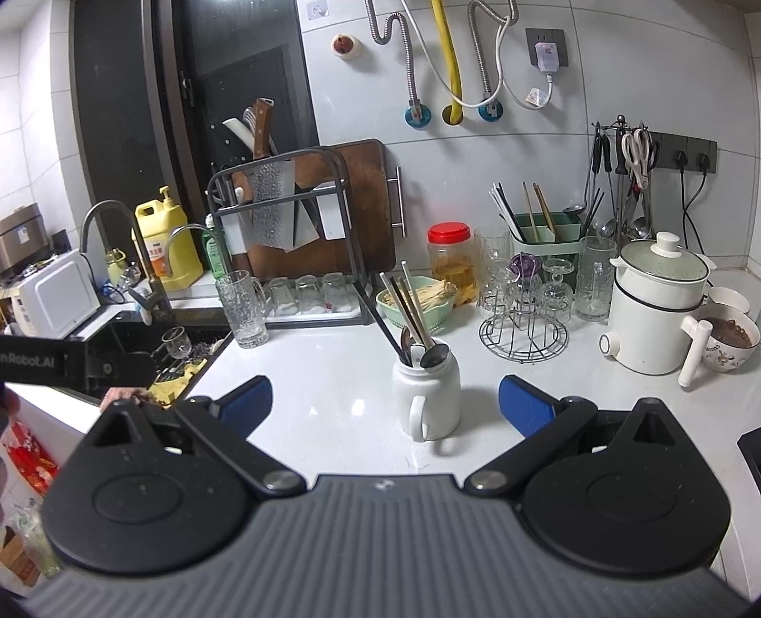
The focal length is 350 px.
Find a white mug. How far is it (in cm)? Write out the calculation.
Position in the image: (424, 395)
Opposite edges: (392, 402), (460, 393)
Apparent span = √((460 − 392)² + (402 − 393)²) = 69 px
Physical span ≈ 8.7 cm
Depth = focal length × physical span / apparent span = 350 × 8.7 / 69 = 44.1 cm
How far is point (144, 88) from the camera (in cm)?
84.2
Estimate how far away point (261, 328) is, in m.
0.742
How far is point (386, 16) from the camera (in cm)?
57.0
